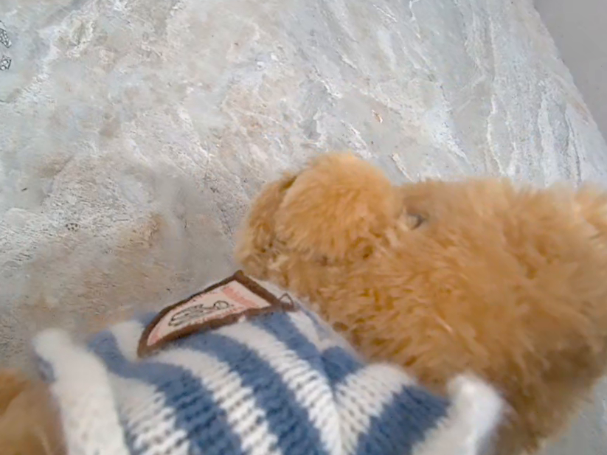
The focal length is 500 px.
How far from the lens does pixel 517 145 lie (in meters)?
0.521

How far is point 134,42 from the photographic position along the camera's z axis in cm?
32.2

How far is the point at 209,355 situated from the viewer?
0.268 ft

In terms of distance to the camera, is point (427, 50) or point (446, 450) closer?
point (446, 450)

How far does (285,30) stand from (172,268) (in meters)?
0.225

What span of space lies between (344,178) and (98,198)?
0.162m

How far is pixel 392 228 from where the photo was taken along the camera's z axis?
141 mm

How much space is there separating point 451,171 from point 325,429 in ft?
1.276

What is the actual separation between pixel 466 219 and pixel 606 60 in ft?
2.144

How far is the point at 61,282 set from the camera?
0.224 m

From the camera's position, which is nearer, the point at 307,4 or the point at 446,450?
the point at 446,450

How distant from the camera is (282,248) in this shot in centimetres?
14.9

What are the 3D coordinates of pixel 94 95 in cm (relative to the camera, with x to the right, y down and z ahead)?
(-12.3, -7.0, 28.7)

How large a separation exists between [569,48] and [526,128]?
24.3 cm

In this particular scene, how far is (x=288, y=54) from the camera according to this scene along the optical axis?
39.9cm

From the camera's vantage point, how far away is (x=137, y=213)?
0.867ft

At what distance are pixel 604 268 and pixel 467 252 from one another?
0.031m

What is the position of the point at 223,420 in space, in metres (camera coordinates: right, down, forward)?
(-0.012, 0.027, 0.069)

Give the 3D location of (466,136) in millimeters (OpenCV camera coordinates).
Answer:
(137, -68, 480)

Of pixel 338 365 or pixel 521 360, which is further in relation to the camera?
pixel 521 360

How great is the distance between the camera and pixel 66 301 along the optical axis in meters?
0.221

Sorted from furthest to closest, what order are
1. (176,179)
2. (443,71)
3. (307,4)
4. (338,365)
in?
(443,71) → (307,4) → (176,179) → (338,365)

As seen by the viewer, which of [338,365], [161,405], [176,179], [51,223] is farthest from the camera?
[176,179]
